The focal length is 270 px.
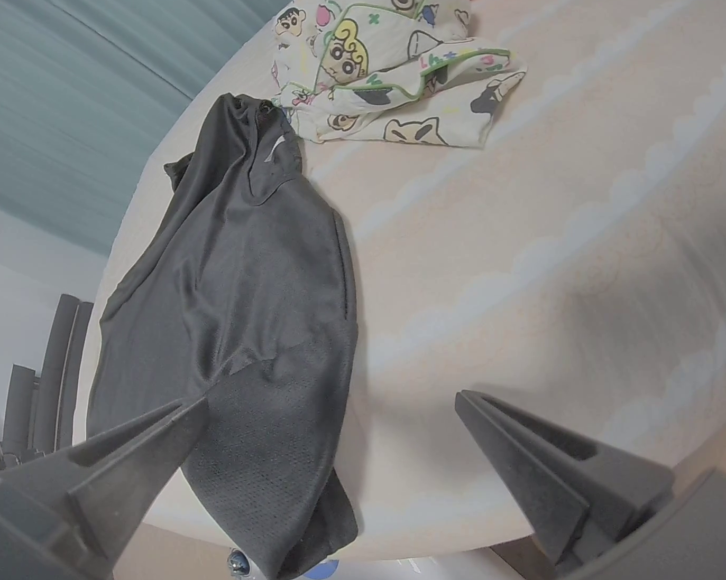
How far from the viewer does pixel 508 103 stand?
139 millimetres

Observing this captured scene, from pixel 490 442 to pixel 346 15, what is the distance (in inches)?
9.15

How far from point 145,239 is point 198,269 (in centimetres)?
37.8

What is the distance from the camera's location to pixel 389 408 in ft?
0.414

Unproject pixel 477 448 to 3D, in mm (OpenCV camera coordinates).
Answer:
(48, 65, 103)

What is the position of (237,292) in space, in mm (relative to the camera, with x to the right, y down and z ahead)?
(-97, 3, 198)

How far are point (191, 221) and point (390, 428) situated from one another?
13.19 inches

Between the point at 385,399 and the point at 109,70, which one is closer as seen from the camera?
the point at 385,399

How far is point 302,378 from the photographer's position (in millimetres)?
135

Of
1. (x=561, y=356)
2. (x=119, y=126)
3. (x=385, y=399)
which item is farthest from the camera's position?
(x=119, y=126)

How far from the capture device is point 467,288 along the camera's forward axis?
0.411ft

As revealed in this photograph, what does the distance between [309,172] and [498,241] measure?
6.52 inches

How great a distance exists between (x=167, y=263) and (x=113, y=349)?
222 mm

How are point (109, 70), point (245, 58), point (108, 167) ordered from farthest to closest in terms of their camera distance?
point (108, 167), point (109, 70), point (245, 58)

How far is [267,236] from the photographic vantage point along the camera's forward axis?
207 mm

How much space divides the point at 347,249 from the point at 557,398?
0.130 m

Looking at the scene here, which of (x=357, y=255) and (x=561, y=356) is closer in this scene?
(x=561, y=356)

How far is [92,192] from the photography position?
1.327 metres

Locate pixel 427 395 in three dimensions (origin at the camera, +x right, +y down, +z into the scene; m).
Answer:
(0.029, 0.047, 0.120)

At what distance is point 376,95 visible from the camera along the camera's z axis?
0.484ft

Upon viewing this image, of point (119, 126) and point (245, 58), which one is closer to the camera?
point (245, 58)

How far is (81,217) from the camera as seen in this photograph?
1433 millimetres

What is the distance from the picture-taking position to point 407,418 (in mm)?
121
